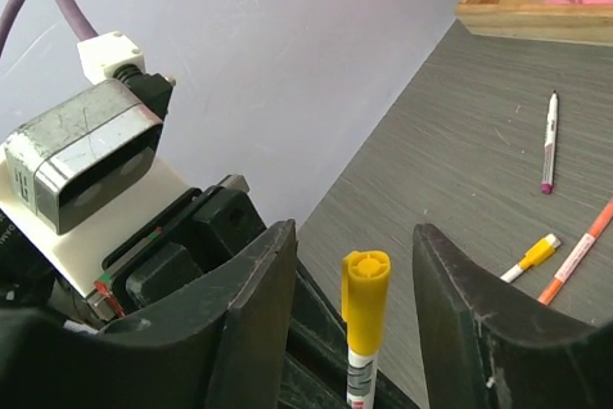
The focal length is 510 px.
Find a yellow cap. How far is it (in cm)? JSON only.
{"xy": [365, 269], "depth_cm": 13.7}
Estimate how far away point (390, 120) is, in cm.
79.2
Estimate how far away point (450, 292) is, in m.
0.09
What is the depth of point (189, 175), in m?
0.76
